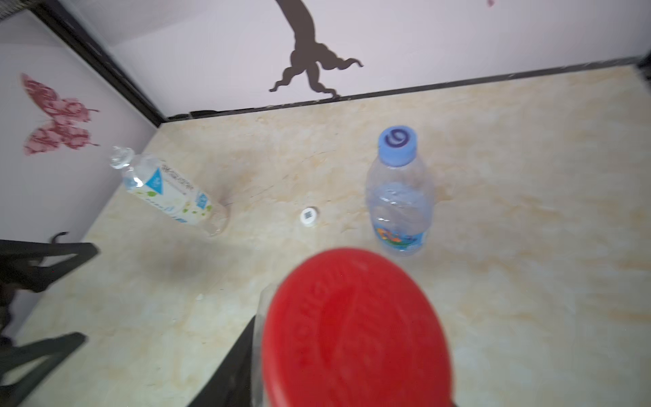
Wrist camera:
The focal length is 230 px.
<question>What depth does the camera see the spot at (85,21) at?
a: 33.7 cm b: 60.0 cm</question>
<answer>b: 60.0 cm</answer>
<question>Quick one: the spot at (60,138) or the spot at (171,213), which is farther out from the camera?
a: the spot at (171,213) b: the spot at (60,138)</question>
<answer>b: the spot at (60,138)</answer>
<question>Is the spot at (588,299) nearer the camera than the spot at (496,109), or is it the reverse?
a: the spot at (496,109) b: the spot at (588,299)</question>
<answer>b: the spot at (588,299)</answer>
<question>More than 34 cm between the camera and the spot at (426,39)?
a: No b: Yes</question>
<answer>b: Yes</answer>
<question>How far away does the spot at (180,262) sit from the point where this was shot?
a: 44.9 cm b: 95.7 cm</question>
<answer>a: 44.9 cm</answer>
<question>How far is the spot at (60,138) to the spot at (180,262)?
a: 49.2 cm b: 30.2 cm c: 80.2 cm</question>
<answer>a: 49.2 cm</answer>
